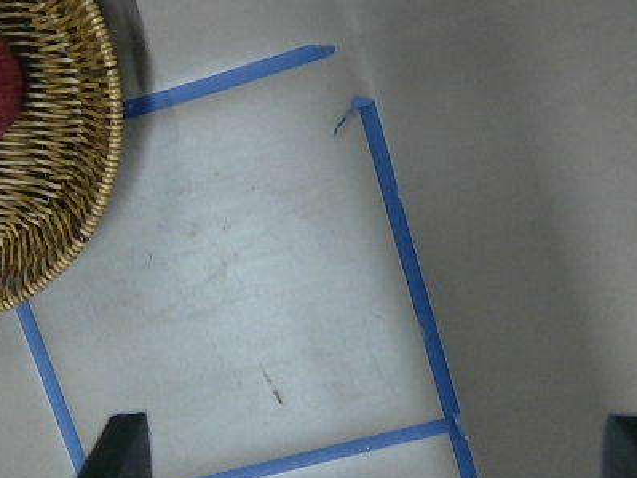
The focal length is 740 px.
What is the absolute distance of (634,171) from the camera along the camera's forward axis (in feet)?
1.38

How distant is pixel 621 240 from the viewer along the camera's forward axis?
1.411ft

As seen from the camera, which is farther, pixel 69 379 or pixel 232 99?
pixel 69 379

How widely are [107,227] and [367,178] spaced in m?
0.16

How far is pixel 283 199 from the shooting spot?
43.3 cm

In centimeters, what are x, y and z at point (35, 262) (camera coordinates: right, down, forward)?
(-16.1, 1.4, 42.0)

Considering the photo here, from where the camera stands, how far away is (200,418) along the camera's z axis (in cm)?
46.9

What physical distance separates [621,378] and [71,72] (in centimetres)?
37.0

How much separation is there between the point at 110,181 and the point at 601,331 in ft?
0.97

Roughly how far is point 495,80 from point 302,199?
0.421ft

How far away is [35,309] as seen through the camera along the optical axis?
456 mm

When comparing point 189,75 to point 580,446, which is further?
point 580,446

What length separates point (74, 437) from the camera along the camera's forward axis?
47.5 cm

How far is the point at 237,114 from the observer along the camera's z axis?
1.383ft

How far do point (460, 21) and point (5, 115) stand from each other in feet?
0.83

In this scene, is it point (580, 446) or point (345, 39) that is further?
point (580, 446)

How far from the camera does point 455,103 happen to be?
415 millimetres

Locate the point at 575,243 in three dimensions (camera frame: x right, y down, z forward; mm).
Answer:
(148, 2, 431)

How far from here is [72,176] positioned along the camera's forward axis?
0.42 metres

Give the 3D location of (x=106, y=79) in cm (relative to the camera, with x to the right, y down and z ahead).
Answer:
(-11.3, -8.5, 38.7)

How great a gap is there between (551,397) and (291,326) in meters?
0.16
